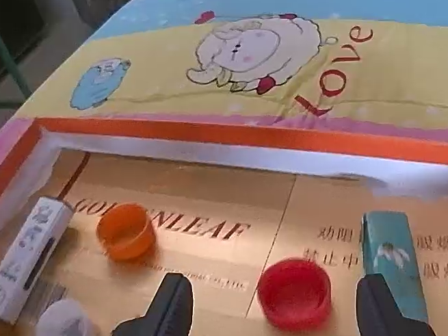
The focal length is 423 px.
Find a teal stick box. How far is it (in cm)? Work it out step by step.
Pixel: (392, 261)
Endpoints: (364, 274), (417, 263)
Apparent size = √((417 - 364)² + (274 - 263)²) = 54 px
Real size ≈ 2.3 cm
Depth = focal length · real size / apparent size = 423 · 2.3 / 54 = 18.0 cm
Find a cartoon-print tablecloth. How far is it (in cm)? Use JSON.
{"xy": [423, 63], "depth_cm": 28.7}
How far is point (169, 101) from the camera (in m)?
0.302
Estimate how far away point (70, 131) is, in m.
0.260
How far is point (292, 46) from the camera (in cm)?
32.3
